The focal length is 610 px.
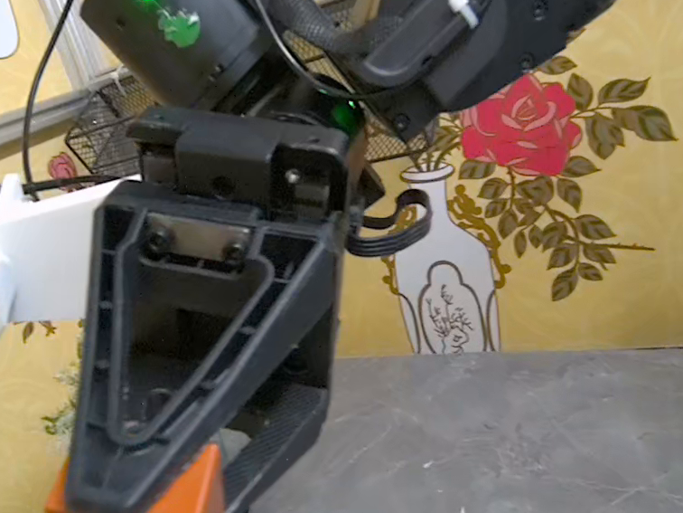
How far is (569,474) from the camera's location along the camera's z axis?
53.1 centimetres

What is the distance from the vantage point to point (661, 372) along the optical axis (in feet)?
2.038

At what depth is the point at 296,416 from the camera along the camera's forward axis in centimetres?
17.4

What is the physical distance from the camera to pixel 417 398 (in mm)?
685

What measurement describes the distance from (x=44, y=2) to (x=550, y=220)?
2.313ft

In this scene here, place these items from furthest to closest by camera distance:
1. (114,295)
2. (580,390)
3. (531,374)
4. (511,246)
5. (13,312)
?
(511,246) → (531,374) → (580,390) → (13,312) → (114,295)

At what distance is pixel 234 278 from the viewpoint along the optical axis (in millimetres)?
143

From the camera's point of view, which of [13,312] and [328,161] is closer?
[328,161]

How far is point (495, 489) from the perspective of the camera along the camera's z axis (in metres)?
0.538

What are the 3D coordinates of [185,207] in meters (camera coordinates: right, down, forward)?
(-0.039, -0.011, 0.147)

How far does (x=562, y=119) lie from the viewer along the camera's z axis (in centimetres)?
68.1

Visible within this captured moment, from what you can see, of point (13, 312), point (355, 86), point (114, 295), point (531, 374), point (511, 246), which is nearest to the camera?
point (114, 295)

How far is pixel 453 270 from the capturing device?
784 mm

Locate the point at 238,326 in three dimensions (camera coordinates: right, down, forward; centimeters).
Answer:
(-2.3, 1.5, 13.2)

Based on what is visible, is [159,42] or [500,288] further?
[500,288]

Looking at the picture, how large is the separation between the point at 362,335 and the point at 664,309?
1.213 feet

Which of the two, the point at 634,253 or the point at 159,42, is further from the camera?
the point at 634,253

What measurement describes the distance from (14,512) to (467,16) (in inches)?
28.36

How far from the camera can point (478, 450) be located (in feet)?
1.925

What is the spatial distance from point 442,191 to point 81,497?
0.683m

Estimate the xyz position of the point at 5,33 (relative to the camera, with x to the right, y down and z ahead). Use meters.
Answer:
(-0.424, -0.261, 0.745)

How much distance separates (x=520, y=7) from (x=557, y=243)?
1.843 ft

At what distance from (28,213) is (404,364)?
622 mm
